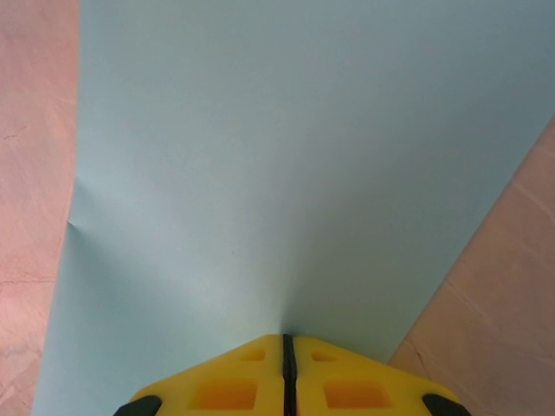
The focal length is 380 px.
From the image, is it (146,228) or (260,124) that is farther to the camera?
(146,228)

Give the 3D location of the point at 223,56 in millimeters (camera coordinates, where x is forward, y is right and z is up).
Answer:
(74, -10, 29)

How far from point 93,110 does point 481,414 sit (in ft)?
0.367

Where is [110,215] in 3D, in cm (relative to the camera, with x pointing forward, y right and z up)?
(11.0, -4.8, -0.2)

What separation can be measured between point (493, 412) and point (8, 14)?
5.81 inches

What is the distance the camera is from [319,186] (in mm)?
73

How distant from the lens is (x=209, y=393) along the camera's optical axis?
0.069 m

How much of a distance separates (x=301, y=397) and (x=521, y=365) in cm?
3.9

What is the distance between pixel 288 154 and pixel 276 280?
3.0 centimetres

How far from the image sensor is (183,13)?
0.075 metres

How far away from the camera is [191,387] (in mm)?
66

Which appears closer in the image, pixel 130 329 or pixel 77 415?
pixel 130 329

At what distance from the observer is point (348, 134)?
6.7 centimetres

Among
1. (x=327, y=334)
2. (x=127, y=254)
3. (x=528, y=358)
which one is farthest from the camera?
(x=127, y=254)

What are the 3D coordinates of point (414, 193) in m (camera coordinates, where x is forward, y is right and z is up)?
(0.064, 0.023, 0.002)

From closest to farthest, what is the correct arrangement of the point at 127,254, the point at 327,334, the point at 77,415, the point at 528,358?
the point at 528,358, the point at 327,334, the point at 127,254, the point at 77,415

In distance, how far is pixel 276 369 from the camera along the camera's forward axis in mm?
71

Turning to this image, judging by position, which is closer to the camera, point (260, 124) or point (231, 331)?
point (260, 124)

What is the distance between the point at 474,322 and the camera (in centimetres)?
6.7

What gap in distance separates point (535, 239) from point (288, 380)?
0.049 meters

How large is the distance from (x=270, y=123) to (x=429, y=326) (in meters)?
0.049

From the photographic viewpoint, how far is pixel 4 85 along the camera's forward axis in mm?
114

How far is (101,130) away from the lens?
0.099 metres
